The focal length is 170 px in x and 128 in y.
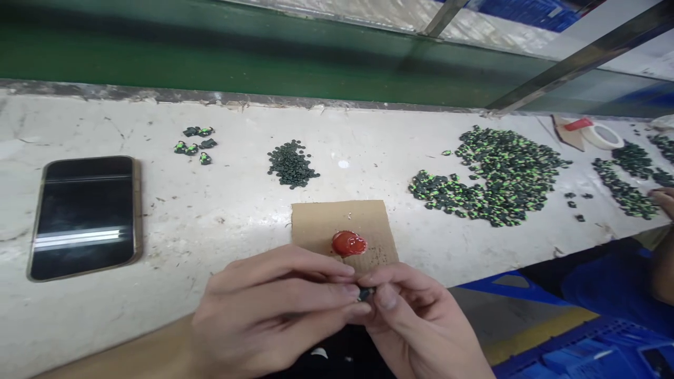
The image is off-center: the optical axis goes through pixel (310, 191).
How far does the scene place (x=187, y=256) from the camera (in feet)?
0.599

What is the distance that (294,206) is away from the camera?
227mm

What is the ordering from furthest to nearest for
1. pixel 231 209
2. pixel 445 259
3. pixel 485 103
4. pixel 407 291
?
pixel 485 103 → pixel 445 259 → pixel 231 209 → pixel 407 291

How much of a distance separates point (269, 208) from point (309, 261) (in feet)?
0.420

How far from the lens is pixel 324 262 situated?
0.108 metres

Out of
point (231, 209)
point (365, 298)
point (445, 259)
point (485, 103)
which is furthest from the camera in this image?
point (485, 103)

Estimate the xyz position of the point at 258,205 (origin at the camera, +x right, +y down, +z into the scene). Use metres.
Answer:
(-0.068, 0.025, 0.216)

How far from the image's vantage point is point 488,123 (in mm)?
396

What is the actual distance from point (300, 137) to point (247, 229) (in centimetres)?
20.2

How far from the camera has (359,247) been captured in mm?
189

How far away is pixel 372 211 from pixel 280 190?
14.0 cm

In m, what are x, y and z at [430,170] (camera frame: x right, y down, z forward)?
(0.218, -0.050, 0.299)

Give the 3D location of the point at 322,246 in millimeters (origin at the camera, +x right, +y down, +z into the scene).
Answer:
(15, 95, 213)

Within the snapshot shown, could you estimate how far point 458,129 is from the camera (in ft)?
1.189

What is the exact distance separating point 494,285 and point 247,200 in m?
1.182

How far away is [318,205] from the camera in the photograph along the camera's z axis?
0.762 feet

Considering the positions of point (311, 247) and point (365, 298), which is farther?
point (311, 247)

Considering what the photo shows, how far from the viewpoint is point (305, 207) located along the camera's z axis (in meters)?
0.228

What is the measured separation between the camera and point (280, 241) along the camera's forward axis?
0.207m

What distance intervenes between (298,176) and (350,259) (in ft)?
0.531

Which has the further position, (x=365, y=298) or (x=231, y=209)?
(x=231, y=209)

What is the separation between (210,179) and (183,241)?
103 millimetres

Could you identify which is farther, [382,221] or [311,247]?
[382,221]
